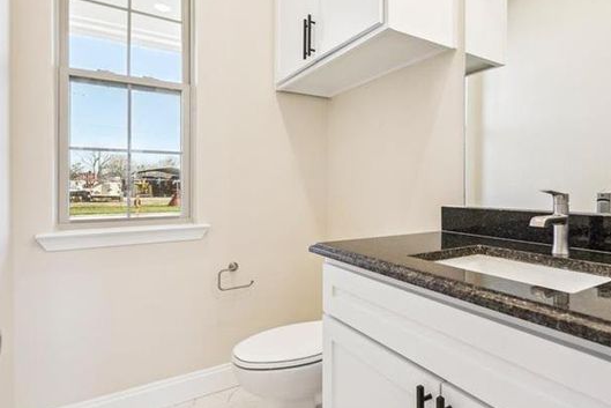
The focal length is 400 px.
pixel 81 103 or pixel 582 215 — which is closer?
pixel 582 215

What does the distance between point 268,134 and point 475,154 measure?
1.25m

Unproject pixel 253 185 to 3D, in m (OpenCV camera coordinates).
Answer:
(-0.27, -0.11, 2.38)

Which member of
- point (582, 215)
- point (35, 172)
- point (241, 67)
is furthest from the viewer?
point (241, 67)

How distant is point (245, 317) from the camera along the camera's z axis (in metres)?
2.39

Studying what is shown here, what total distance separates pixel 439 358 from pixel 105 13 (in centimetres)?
221

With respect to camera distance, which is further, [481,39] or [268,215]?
[268,215]

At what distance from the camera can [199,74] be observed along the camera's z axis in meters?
2.20

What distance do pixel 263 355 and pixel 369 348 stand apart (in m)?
0.69

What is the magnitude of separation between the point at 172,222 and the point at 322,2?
4.42 feet

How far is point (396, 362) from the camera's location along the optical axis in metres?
0.97

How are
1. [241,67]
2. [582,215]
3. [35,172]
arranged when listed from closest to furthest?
[582,215] → [35,172] → [241,67]

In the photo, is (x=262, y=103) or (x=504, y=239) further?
(x=262, y=103)

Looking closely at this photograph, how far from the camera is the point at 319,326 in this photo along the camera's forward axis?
1.89m

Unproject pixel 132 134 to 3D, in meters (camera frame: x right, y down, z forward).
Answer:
(-0.84, -0.35, 2.20)

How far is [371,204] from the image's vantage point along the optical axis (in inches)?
84.2

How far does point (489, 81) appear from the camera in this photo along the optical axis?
1456 millimetres

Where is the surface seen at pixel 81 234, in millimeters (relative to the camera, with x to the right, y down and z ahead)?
(-979, 131, 2027)

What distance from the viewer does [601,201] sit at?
3.57 feet

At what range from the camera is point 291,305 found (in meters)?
2.51

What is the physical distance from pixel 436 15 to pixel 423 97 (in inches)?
13.9

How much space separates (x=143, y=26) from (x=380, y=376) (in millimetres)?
2064

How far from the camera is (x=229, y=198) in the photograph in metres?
2.32
